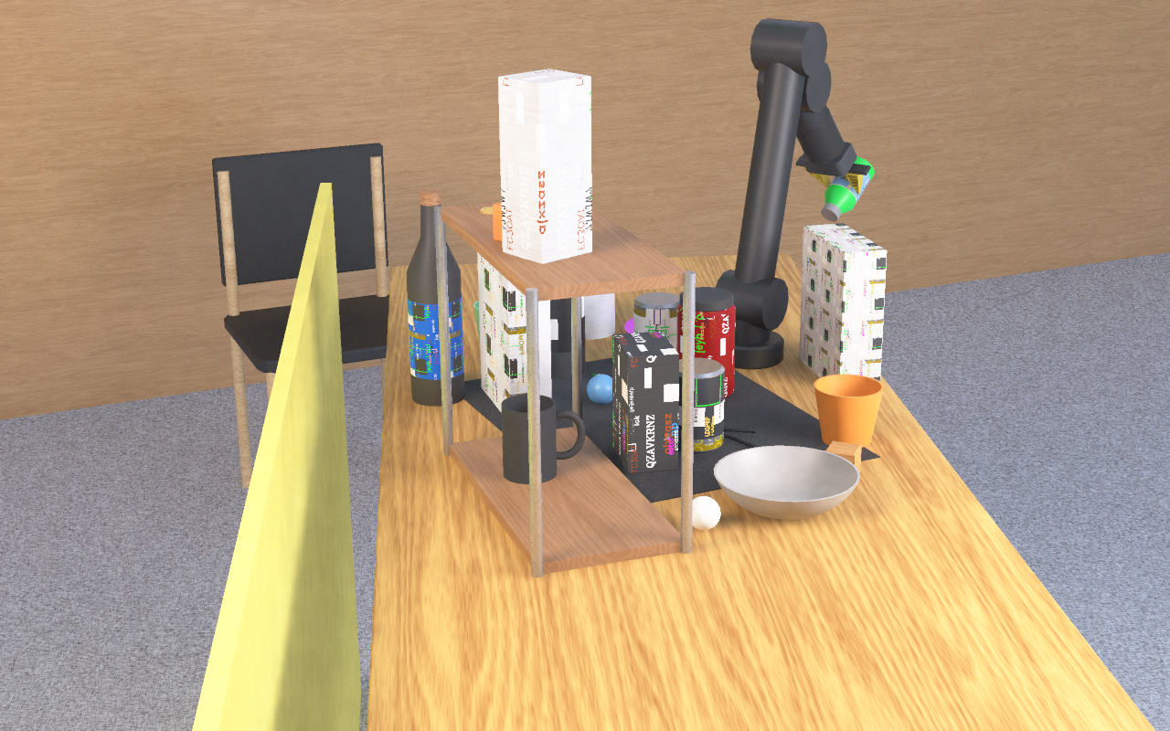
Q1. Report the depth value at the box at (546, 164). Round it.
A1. 1.9 m.

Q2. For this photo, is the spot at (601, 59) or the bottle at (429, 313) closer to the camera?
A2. The bottle at (429, 313).

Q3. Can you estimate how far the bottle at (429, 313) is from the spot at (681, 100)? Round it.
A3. 3.2 m.

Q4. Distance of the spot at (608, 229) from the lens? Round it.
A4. 2.0 m.

